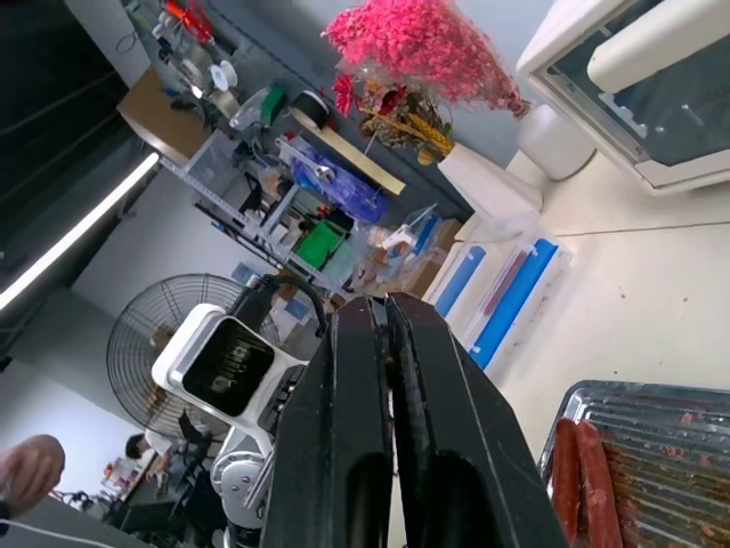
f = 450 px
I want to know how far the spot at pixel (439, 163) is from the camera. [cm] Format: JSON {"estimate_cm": 60.7}
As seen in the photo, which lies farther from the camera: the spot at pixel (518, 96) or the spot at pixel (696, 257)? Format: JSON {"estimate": "spot at pixel (518, 96)"}
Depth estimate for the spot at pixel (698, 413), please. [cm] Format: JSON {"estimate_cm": 26.2}
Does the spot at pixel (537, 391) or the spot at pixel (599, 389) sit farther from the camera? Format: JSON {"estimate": "spot at pixel (537, 391)"}
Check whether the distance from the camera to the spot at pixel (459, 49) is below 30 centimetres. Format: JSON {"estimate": false}
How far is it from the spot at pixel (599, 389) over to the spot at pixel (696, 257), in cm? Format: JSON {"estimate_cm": 12.9}
